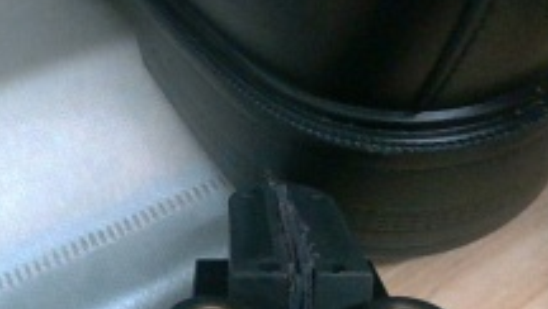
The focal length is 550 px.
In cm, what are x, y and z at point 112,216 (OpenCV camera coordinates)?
(-3.9, 1.5, 13.1)

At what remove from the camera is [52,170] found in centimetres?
13.8

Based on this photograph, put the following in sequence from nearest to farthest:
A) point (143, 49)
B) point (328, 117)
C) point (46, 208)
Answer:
point (328, 117) → point (46, 208) → point (143, 49)

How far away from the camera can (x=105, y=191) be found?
13.5 centimetres

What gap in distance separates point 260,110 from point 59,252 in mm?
64

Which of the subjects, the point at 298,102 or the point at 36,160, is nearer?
the point at 298,102

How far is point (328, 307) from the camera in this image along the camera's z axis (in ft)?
0.25

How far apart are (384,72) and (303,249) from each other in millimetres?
29

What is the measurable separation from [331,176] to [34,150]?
0.09m

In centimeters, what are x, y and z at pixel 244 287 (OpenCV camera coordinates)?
(-0.4, 1.9, 7.7)

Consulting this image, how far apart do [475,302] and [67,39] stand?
13.3 cm

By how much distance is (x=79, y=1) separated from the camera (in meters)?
0.17

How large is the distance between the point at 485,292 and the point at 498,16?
0.06 m

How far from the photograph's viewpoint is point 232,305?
0.240 feet

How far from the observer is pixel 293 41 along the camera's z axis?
0.10 m

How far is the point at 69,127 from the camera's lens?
0.15 m

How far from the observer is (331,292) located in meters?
0.08

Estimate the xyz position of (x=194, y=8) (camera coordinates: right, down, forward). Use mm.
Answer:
(-14, -26, 100)

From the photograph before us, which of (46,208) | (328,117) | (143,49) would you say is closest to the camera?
(328,117)

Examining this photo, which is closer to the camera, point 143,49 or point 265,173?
point 265,173

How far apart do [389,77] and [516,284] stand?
0.228 feet

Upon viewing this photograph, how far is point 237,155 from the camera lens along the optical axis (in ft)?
0.36

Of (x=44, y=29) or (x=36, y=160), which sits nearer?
(x=36, y=160)
